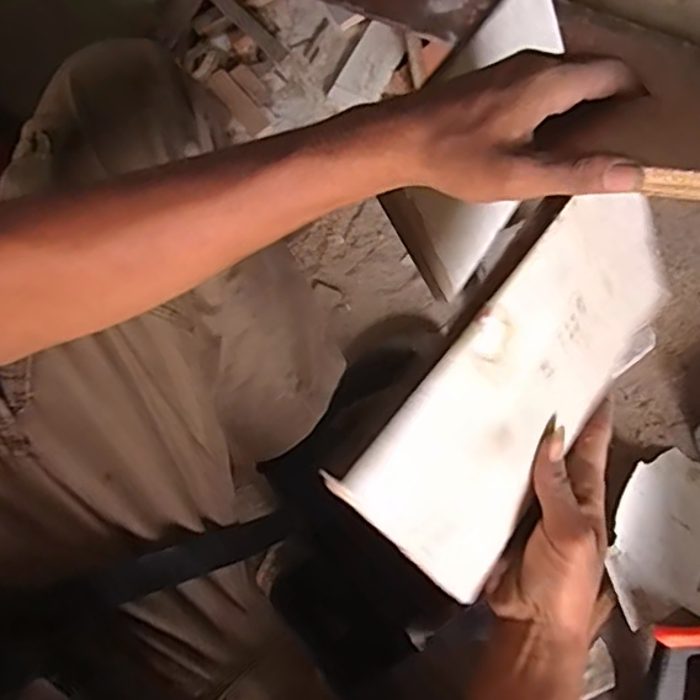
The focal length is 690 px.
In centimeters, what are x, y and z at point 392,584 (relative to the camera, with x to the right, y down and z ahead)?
(4.4, 23.0, 69.1)

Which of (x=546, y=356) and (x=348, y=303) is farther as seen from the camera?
(x=348, y=303)

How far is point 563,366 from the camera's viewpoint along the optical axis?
0.40 meters

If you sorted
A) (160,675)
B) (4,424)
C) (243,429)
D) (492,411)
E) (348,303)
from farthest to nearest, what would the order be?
(348,303)
(243,429)
(4,424)
(160,675)
(492,411)

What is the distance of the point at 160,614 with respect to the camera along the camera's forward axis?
432 millimetres

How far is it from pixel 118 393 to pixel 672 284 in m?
0.64

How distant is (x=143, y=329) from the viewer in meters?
0.46

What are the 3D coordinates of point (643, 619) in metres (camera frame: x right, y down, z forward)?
(0.300, 0.272, 0.693)

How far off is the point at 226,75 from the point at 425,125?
60.2 centimetres

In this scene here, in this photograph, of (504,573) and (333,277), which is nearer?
(504,573)

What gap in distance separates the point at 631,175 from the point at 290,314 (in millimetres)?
353

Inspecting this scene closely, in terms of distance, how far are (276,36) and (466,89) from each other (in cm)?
62.2

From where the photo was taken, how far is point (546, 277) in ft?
1.16

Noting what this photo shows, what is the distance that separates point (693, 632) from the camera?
66.8cm

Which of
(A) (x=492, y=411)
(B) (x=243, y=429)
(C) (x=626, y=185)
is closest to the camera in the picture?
(C) (x=626, y=185)

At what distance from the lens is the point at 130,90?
470 millimetres

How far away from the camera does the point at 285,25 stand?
2.896 ft

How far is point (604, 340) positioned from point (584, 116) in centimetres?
14.4

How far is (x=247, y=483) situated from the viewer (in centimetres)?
64.5

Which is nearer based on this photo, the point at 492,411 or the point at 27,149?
the point at 492,411

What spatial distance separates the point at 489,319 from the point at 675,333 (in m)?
0.55

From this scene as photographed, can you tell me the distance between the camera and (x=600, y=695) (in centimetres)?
70.3

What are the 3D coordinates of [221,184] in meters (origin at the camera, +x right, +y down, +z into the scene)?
(-0.063, -0.083, 0.347)
